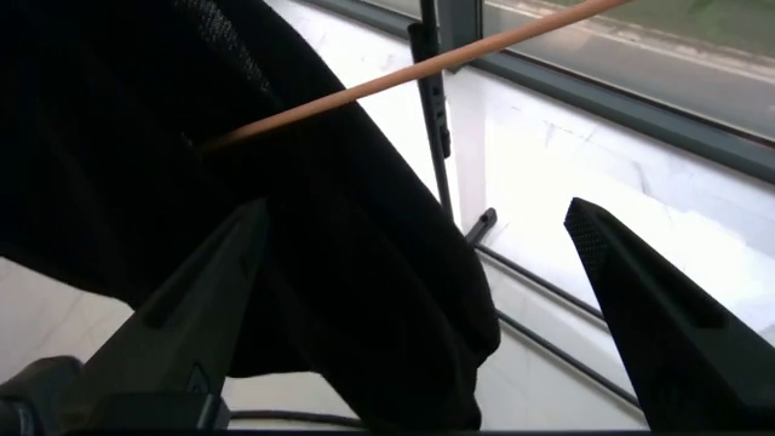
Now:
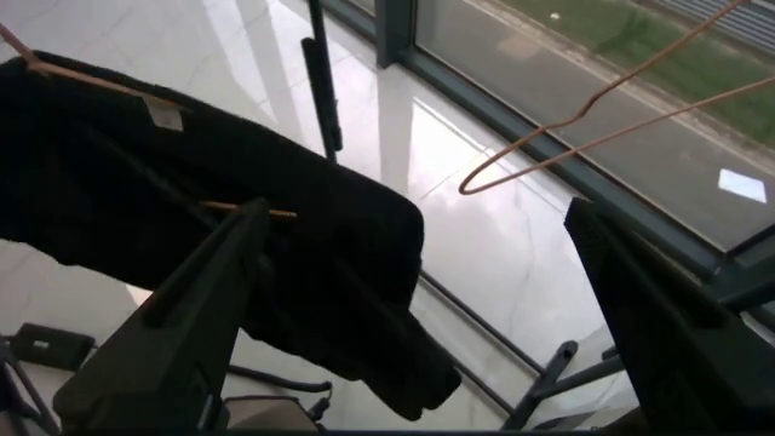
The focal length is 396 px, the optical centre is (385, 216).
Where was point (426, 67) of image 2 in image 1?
[503, 63]
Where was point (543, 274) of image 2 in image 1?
[703, 272]
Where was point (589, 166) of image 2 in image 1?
[731, 134]
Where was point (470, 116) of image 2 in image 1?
[563, 105]
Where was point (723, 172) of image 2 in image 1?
out of view
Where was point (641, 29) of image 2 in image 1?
out of view
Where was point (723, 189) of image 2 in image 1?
out of view
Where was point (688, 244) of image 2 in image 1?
out of view
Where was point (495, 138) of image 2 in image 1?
[599, 124]
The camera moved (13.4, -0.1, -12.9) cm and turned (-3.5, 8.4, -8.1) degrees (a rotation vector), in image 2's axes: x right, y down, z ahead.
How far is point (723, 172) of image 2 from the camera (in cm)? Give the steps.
Same point in image 1: out of view, so can't triangulate
Depth ≈ 106.9 cm
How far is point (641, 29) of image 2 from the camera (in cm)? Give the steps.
Same point in image 1: out of view, so can't triangulate
Depth ≈ 97.7 cm
